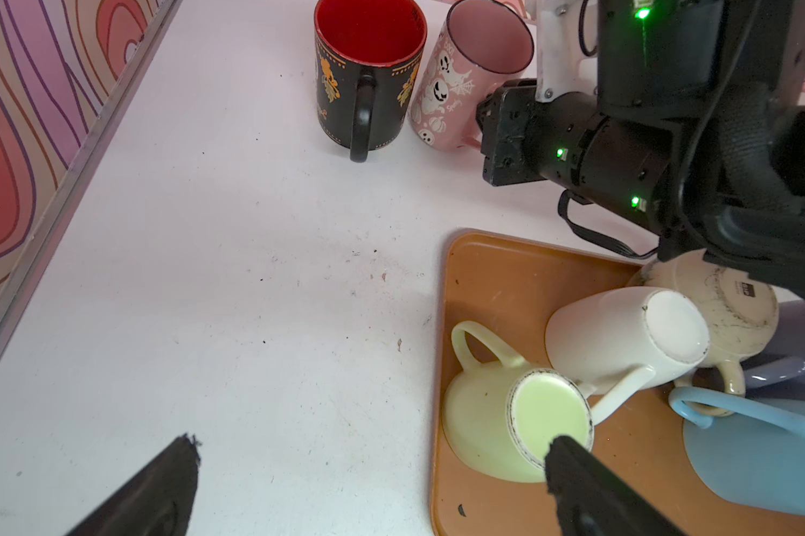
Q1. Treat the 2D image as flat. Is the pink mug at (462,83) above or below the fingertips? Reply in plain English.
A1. The pink mug at (462,83) appears above the fingertips in the 2D image.

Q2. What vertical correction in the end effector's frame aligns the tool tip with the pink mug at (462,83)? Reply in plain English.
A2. The up/down move of the end effector in its own frame that lines it up with the pink mug at (462,83) is 6.9 cm up.

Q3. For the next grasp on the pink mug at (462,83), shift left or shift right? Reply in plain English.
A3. Relative to the gripper, the pink mug at (462,83) is on the right.

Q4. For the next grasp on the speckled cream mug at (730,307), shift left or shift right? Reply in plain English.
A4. Relative to the gripper, the speckled cream mug at (730,307) is on the right.

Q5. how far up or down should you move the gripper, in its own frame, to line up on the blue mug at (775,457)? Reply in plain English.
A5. The up/down offset of the blue mug at (775,457) from the tool axis, in gripper coordinates, is 16.4 cm down.

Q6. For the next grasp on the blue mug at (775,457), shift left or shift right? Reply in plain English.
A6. Relative to the gripper, the blue mug at (775,457) is on the right.

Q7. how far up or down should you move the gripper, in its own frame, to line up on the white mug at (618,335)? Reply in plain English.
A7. In the gripper frame, the vertical correction needed to align with the white mug at (618,335) is 8.9 cm down.

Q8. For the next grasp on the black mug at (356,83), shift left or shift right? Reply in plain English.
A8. Relative to the gripper, the black mug at (356,83) is on the left.

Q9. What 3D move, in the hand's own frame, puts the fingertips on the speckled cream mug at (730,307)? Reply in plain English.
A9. The hand-frame displacement from the fingertips to the speckled cream mug at (730,307) is 29.3 cm to the right, 8.0 cm down and 18.2 cm forward.

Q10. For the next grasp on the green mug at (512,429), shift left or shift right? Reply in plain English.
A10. Relative to the gripper, the green mug at (512,429) is on the right.

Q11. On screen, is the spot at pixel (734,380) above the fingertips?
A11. Yes.

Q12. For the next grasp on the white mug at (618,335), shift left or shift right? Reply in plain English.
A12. Relative to the gripper, the white mug at (618,335) is on the right.

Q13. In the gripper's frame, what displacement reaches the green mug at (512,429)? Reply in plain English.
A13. Using the gripper's own axes, the move from the fingertips to the green mug at (512,429) is 8.7 cm to the right, 10.3 cm down and 9.1 cm forward.

